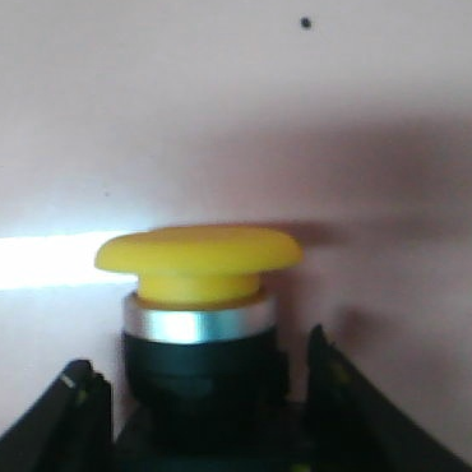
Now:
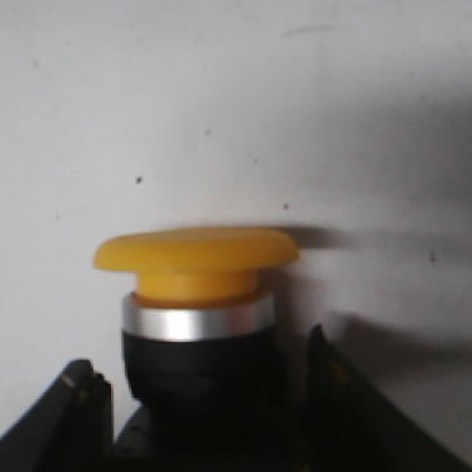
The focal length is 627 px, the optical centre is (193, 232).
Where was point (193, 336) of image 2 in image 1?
moved
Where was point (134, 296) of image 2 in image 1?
moved
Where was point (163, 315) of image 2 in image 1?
moved
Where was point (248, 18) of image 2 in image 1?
out of view
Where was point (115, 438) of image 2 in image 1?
on the gripper
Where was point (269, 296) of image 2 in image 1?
moved
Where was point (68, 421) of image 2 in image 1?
on the gripper
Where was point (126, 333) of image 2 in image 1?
moved
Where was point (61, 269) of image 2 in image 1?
out of view
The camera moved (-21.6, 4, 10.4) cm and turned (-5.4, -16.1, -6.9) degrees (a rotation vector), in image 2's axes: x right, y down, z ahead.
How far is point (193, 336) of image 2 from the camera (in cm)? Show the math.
Same point in image 1: it moved, so can't triangulate
Depth by eye ≈ 10.3 cm
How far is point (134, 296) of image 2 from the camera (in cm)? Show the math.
Same point in image 1: it moved, so can't triangulate
Depth by eye ≈ 11.3 cm
